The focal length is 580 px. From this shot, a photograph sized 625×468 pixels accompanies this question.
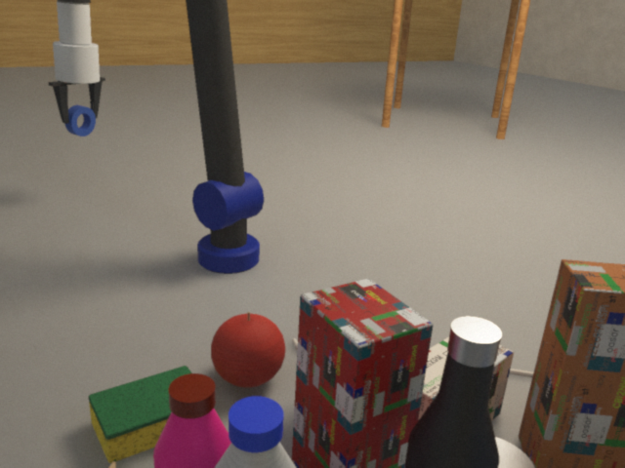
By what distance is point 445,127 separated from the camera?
2.022 meters

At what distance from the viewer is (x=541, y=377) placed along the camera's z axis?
0.546m

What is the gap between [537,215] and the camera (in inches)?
48.35

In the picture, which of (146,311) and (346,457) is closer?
(346,457)

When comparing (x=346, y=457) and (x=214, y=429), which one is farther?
(x=346, y=457)

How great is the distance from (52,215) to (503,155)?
4.035ft

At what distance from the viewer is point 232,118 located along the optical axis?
848 millimetres

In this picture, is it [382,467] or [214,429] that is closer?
[214,429]

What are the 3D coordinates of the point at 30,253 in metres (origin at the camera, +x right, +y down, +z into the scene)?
(-0.456, 0.031, 0.934)

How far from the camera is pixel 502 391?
0.612 metres

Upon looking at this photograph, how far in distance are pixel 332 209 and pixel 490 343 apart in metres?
0.870

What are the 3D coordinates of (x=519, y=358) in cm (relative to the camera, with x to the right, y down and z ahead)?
(26.2, 15.8, 73.3)

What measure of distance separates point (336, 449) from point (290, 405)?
0.205m

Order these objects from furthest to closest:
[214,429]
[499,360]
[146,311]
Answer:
[146,311] > [499,360] > [214,429]

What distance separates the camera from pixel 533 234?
1128 mm

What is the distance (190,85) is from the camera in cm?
255.8

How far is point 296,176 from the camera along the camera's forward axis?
139.1 centimetres

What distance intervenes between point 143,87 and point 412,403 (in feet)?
7.510

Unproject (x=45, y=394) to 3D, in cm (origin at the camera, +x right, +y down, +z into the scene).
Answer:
(-28.7, 17.3, 62.1)

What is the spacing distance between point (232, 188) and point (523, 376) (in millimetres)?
477

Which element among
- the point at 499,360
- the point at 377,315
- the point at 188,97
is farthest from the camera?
the point at 188,97

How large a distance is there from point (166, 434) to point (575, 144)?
1823mm

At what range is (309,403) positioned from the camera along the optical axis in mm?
454
